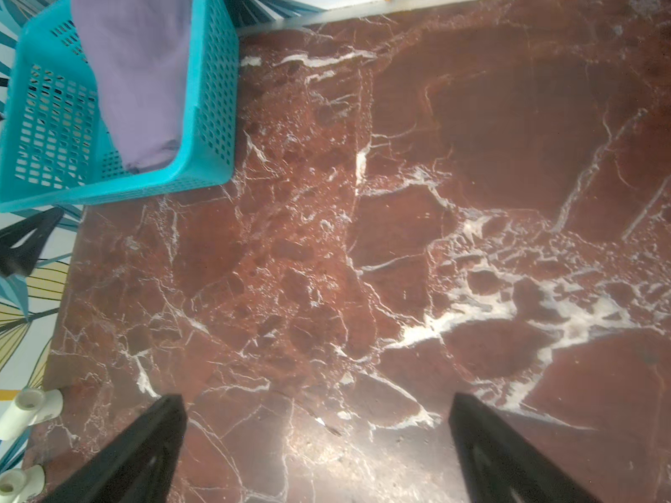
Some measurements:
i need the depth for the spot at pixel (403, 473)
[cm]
25.3 centimeters
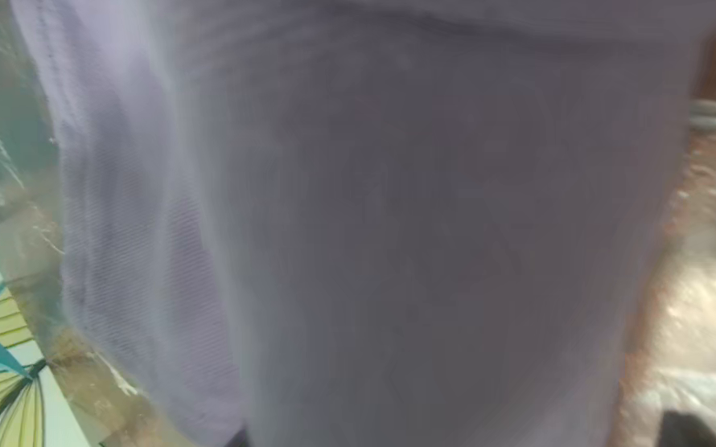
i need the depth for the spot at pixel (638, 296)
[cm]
12.0 centimeters
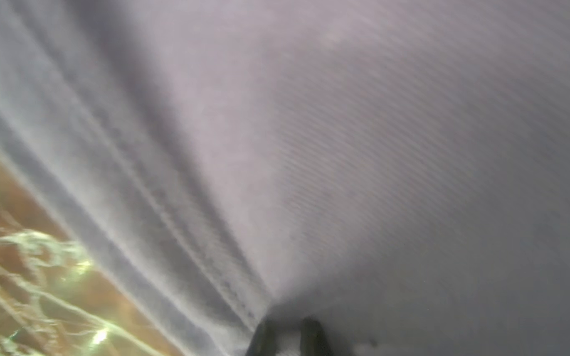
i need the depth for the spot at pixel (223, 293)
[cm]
10.6 centimeters
